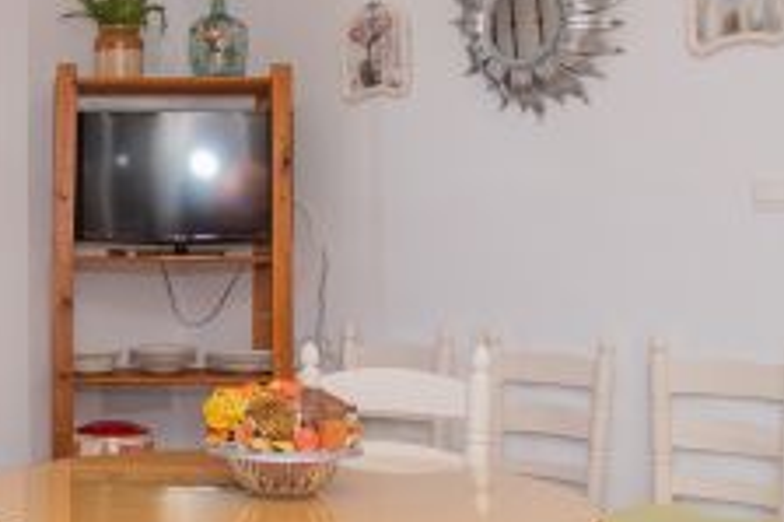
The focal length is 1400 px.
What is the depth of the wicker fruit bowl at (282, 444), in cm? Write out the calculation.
Edges: (206, 430), (361, 430)
True size ≈ 25.7 cm
Size in the image = 361 - 206 = 155 px
Distance from the camera = focal length × true size / size in the image = 1400 × 25.7 / 155 = 232.1 cm
